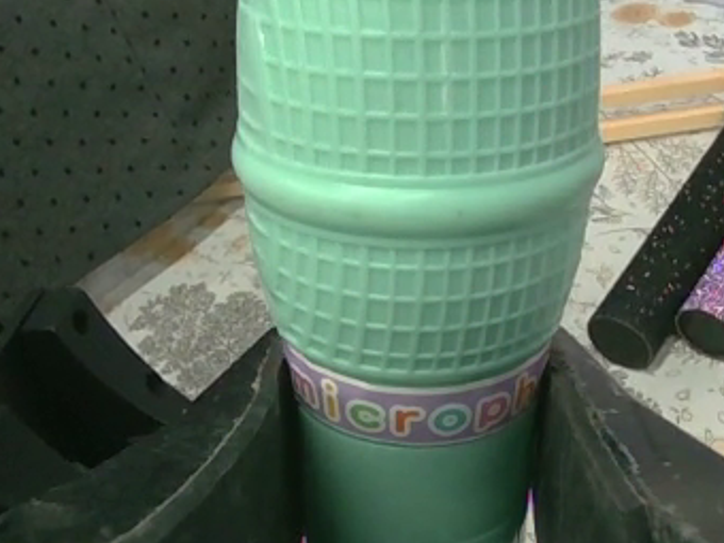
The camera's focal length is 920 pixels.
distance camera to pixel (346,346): 10.6 centimeters
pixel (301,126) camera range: 9.4 centimeters
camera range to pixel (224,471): 8.9 centimeters
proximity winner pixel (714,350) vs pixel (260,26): pixel (260,26)
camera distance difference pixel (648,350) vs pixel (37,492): 21.0 centimeters
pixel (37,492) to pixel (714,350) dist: 34.6 centimeters
